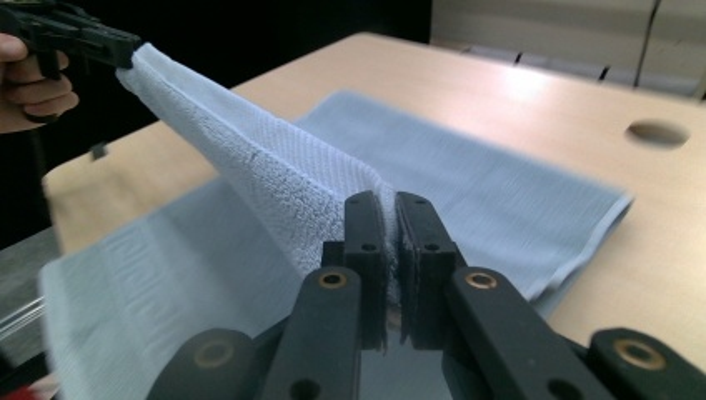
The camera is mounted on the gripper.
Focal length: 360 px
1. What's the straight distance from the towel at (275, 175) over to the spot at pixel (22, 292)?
~158.2 cm.
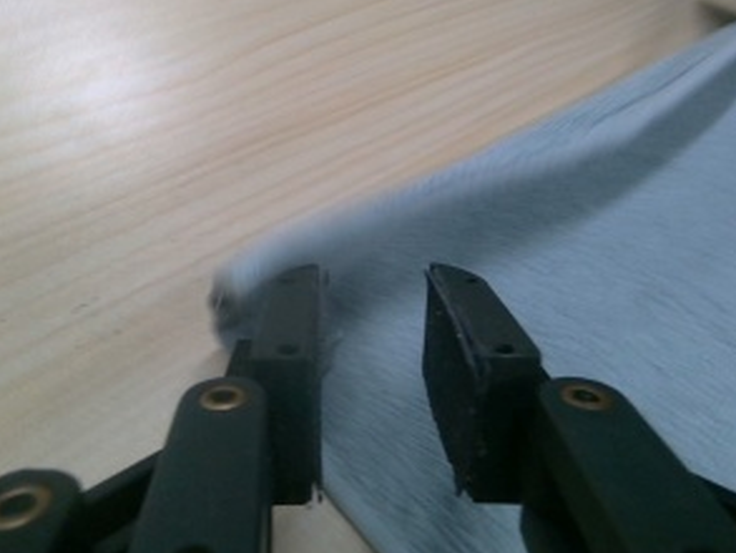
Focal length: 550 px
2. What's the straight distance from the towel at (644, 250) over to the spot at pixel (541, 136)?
~5.3 cm.
